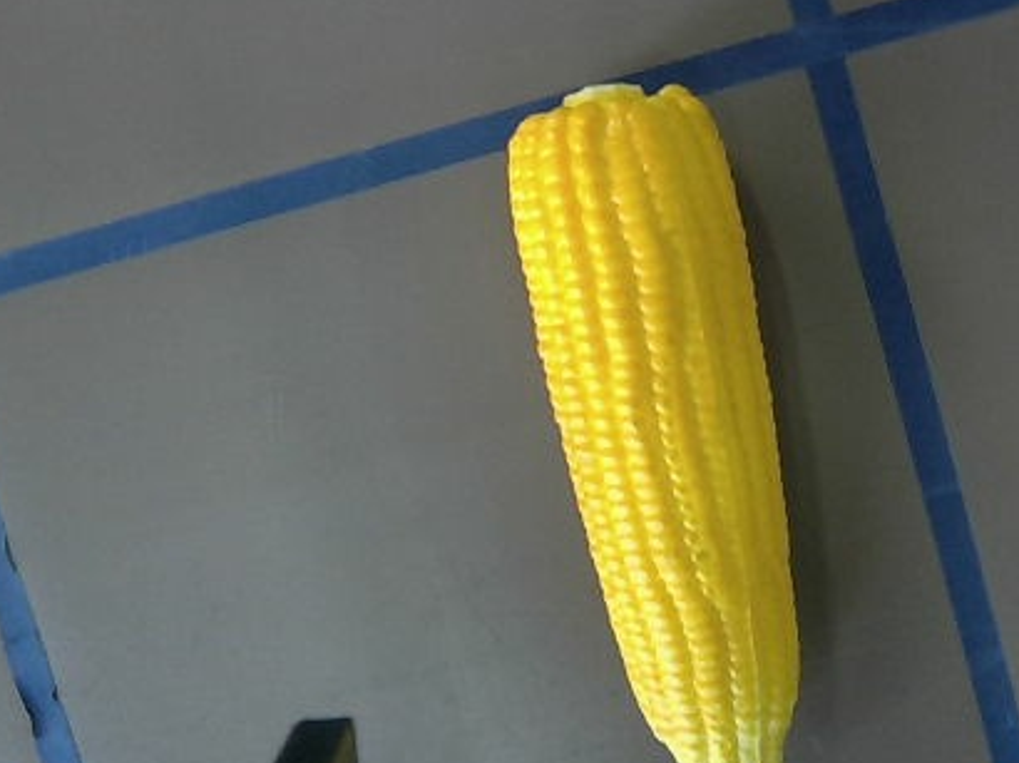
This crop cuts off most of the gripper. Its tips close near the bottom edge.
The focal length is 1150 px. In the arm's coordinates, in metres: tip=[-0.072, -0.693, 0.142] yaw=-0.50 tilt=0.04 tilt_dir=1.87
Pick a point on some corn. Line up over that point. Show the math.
Corn: pixel (667, 448)
Spot straight below the gripper: (679, 559)
Error right in the picture ≈ -0.002 m
Error up in the picture ≈ 0.024 m
Picture right, in the arm's axes = (cos(yaw), sin(yaw)) = (cos(-0.50), sin(-0.50)) = (0.878, -0.479)
Picture up, in the arm's axes = (-sin(yaw), cos(yaw)) = (0.479, 0.878)
Move = error right × picture right + error up × picture up = -0.002 × (0.878, -0.479) + 0.024 × (0.479, 0.878) = (0.010, 0.022) m
Goal = tip + move = (-0.072, -0.693) + (0.010, 0.022) = (-0.062, -0.671) m
Length of the move = √(0.010² + 0.022²) = 0.024 m
Lined up before moving (within 0.02 m)? 0.024 ≥ 0.02, so no
